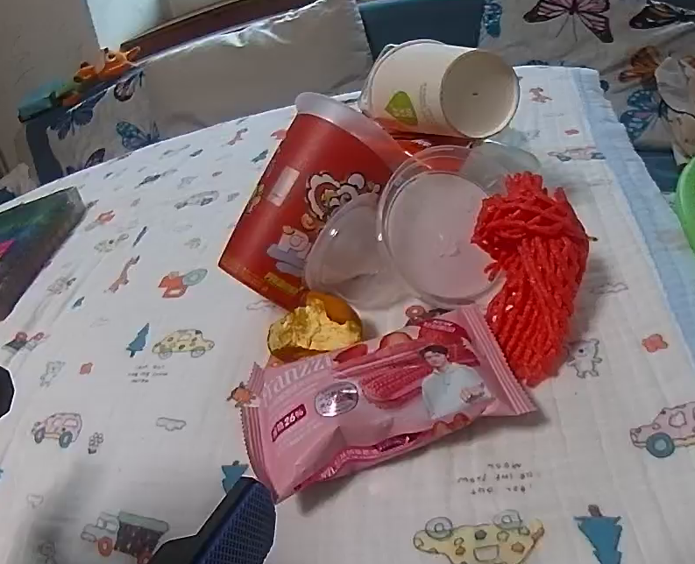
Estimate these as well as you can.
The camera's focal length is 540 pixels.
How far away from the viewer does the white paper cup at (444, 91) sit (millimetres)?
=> 281 millimetres
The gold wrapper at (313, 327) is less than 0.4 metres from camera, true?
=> Yes
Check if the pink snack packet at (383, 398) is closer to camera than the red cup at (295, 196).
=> Yes
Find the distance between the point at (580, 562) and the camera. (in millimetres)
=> 170 millimetres
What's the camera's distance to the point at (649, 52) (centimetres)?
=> 106 centimetres
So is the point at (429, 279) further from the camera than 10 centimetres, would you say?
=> Yes
